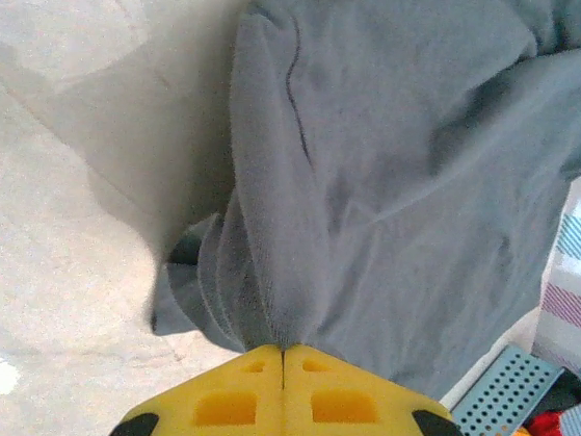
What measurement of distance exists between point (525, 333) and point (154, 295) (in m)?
0.776

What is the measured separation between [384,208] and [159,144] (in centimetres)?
15.2

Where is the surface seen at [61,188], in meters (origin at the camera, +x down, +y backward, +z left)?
(-0.012, -0.168, 0.096)

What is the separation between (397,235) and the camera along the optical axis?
13.12 inches

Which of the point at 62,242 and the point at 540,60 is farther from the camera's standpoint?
the point at 540,60

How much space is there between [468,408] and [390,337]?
39.8 centimetres

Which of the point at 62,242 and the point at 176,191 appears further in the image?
the point at 176,191

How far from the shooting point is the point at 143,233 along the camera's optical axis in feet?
0.657

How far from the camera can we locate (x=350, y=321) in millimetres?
328

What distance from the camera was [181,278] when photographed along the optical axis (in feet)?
0.698

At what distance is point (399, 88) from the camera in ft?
0.847

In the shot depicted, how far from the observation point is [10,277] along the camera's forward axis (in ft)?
0.556

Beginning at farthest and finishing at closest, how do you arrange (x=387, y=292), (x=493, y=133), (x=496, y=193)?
(x=496, y=193) → (x=387, y=292) → (x=493, y=133)

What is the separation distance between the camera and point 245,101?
0.536ft

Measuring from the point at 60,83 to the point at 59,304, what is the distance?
100 millimetres

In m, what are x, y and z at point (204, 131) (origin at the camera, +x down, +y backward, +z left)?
(-0.042, -0.199, 0.042)

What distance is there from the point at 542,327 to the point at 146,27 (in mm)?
937

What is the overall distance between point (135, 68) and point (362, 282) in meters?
0.224

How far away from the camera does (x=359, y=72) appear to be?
9.05 inches

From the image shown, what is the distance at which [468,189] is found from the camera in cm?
37.1

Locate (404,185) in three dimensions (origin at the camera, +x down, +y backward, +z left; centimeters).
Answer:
(-2.2, -27.7, -7.7)

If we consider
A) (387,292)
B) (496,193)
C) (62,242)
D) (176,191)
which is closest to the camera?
(62,242)

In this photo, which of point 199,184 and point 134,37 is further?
point 199,184
